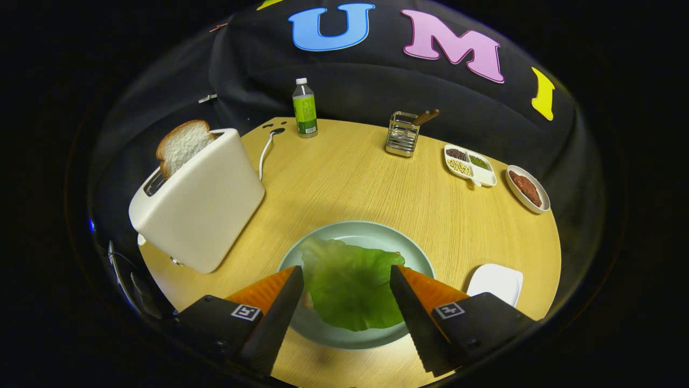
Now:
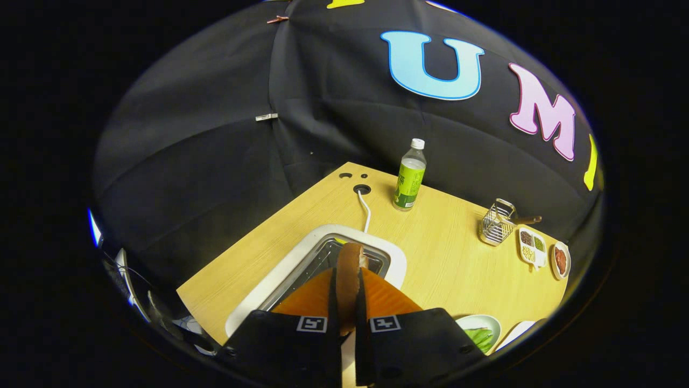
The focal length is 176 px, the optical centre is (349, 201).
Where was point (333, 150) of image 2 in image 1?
[264, 112]
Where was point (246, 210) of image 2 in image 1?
hidden
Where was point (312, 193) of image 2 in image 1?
hidden
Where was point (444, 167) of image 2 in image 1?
[356, 104]
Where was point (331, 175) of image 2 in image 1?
[256, 129]
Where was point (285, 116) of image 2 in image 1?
[223, 94]
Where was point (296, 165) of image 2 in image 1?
hidden
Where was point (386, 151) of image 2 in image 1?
hidden
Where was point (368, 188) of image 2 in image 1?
[282, 130]
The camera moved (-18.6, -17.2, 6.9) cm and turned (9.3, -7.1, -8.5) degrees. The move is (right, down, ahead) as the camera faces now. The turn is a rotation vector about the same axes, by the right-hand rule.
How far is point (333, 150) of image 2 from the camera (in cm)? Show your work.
In image 1: (264, 112)
Lens distortion: too large to triangulate
Depth ~ 72.5 cm
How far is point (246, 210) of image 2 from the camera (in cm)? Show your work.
In image 1: hidden, so can't triangulate
Depth ~ 66.8 cm
